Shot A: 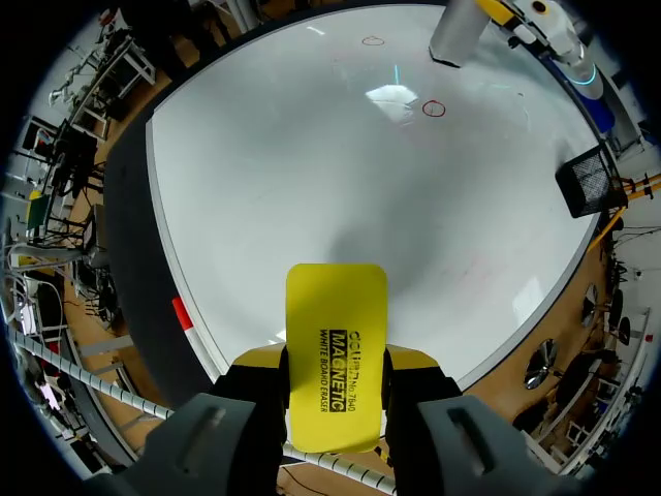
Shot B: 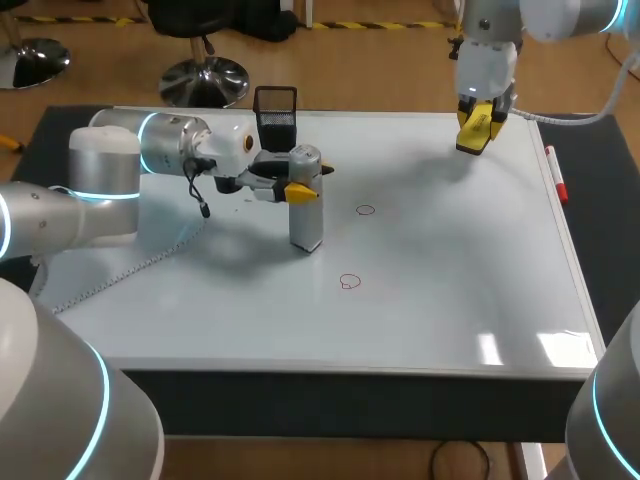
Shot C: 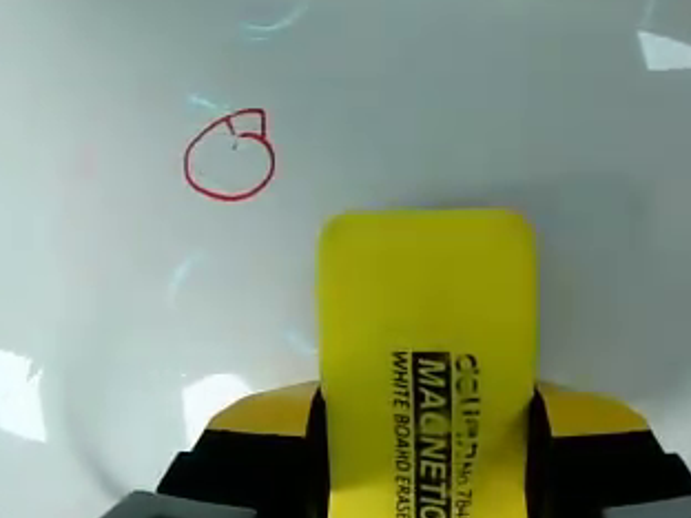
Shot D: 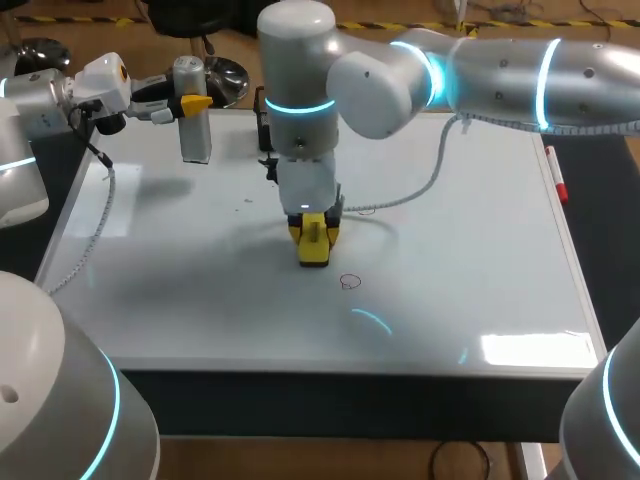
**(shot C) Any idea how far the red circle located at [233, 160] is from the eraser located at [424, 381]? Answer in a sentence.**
It's about 3.6 inches.

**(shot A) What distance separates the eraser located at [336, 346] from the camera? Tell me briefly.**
Somewhere near 3.7 inches.

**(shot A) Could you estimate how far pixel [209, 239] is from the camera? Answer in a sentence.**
The depth is 7.7 inches.

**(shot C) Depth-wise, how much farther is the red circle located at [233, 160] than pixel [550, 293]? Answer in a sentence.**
My estimate is 1.0 inches.

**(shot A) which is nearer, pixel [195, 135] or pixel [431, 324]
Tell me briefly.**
Should be pixel [431, 324].

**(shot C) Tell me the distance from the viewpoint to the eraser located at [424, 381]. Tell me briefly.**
Somewhere near 3.7 inches.

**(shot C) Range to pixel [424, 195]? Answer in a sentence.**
The depth is 5.1 inches.

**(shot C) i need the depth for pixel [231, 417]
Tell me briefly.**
Somewhere near 3.6 inches.

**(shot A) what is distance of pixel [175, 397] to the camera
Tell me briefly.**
About 7.3 inches.

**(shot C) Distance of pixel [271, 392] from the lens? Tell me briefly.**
Estimated at 4.1 inches.

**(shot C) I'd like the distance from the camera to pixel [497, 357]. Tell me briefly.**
3.6 inches.

